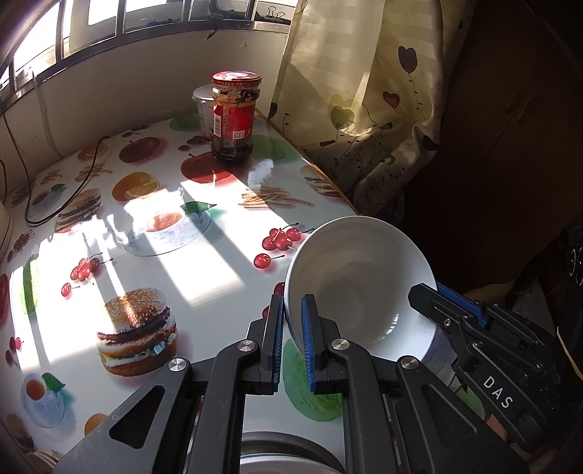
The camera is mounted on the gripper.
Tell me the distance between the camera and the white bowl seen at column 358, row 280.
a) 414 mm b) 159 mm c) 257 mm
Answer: b
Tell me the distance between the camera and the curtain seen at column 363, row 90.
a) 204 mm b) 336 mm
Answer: b
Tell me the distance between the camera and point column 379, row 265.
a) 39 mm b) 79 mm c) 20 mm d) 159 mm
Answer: d
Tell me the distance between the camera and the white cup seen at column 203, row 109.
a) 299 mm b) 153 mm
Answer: a
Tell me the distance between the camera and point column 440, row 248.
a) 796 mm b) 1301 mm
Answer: a
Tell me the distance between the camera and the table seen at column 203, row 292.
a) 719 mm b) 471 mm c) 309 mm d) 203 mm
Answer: d
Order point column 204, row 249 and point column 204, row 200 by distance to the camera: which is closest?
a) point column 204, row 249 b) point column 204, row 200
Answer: a
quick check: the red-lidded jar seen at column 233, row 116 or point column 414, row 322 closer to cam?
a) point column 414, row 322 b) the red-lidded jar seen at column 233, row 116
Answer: a
